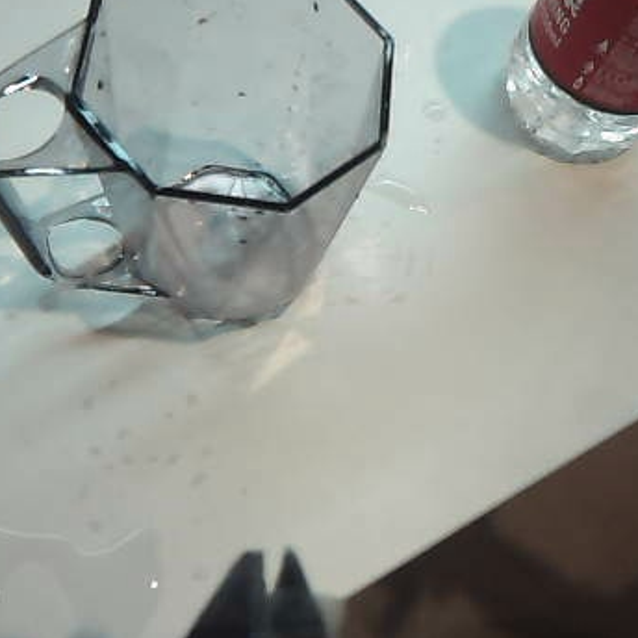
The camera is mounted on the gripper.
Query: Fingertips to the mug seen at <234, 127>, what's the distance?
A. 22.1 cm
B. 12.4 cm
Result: A
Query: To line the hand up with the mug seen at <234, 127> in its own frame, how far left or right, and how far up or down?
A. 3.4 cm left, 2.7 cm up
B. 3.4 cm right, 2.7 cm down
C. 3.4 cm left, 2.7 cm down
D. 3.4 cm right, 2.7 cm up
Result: C
